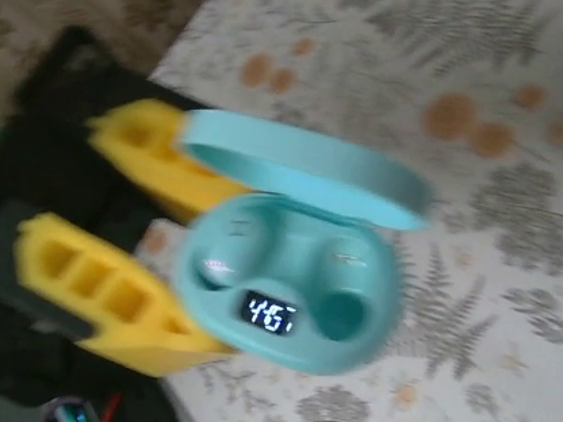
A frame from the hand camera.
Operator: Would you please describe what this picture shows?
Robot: A slightly blurry view shows an open turquoise case with a lit digital display beside a black and yellow gripper, over a pale surface patterned with leaves and orange dots.
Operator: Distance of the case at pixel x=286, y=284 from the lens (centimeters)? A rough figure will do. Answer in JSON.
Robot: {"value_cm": 13}
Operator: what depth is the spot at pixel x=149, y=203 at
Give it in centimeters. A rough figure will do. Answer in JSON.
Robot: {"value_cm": 19}
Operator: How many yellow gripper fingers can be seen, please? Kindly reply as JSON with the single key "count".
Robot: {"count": 2}
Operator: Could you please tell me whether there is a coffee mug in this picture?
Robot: No, there is no coffee mug in view.
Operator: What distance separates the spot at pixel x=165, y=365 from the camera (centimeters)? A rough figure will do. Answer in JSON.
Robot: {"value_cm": 14}
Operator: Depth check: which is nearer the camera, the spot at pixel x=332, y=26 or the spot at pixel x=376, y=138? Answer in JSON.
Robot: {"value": "spot at pixel x=376, y=138"}
